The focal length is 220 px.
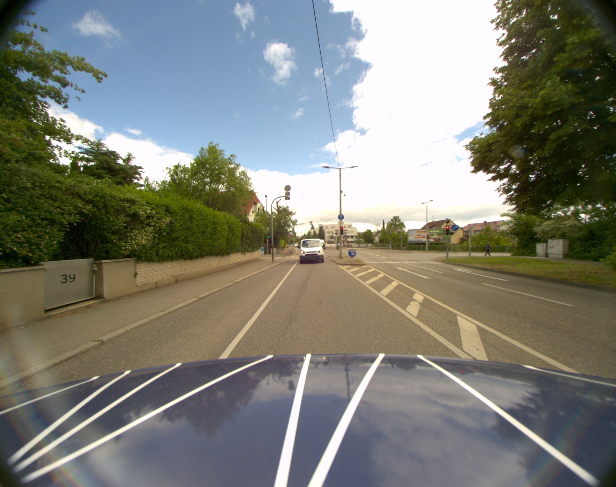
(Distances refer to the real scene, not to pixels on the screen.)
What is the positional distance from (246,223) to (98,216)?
39.7 ft

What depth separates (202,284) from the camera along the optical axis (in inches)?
347

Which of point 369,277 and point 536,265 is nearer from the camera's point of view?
point 369,277

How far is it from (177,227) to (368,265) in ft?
34.0

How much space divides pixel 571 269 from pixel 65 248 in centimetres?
1846

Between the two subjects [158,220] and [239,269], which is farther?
[239,269]

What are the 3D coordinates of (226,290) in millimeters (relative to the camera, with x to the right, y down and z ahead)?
(-3082, 1681, 8096)

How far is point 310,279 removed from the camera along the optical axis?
9.19 meters

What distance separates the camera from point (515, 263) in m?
13.3

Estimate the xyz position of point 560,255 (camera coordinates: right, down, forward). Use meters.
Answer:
(18.54, 0.67, 15.94)

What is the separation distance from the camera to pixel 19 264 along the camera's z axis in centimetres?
389

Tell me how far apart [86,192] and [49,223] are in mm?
1096

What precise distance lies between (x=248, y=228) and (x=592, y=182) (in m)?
17.6

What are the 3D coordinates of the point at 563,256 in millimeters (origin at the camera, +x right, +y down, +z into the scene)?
(18445, 743, 15702)

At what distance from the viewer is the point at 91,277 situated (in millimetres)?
5469

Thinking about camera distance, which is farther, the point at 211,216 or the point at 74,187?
the point at 211,216

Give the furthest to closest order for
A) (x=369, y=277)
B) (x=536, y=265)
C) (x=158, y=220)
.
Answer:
(x=536, y=265), (x=369, y=277), (x=158, y=220)

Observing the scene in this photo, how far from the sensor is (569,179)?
8.83 metres

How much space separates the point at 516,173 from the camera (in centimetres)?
1053

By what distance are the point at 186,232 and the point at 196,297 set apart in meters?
2.94

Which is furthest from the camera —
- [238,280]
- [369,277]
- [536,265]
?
[536,265]

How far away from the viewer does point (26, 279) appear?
4.09 m

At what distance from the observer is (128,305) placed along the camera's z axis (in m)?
5.89
